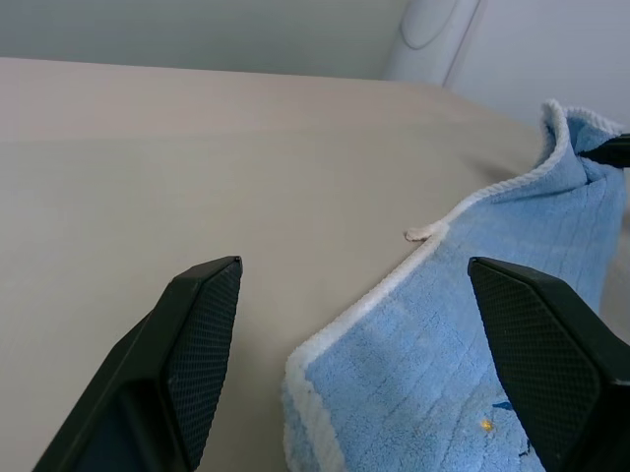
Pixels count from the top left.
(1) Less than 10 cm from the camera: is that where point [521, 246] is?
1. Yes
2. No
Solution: 2. No
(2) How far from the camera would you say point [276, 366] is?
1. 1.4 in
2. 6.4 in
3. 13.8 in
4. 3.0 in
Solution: 2. 6.4 in
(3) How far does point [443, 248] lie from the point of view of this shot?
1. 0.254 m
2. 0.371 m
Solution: 1. 0.254 m
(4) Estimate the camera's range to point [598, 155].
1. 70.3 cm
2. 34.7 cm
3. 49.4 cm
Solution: 2. 34.7 cm
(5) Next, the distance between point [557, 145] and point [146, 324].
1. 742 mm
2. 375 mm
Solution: 2. 375 mm
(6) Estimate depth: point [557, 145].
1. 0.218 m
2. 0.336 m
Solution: 2. 0.336 m
